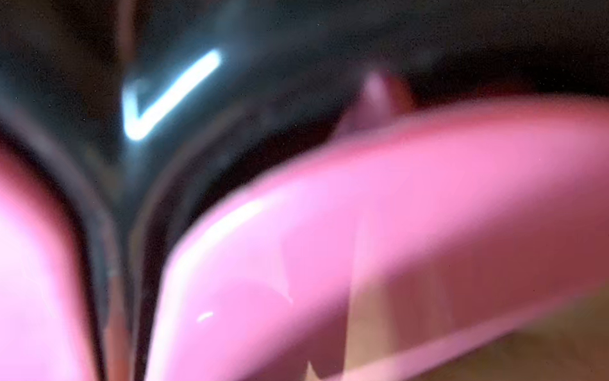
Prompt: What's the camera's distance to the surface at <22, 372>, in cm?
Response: 5.9 cm.

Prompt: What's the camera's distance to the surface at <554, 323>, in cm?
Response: 6.9 cm.

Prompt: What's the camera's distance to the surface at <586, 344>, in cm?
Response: 6.5 cm.

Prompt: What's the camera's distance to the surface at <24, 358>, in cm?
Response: 5.5 cm.

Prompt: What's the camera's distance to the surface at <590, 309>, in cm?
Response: 6.4 cm.

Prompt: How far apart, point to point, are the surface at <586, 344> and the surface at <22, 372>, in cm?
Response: 8.1 cm.

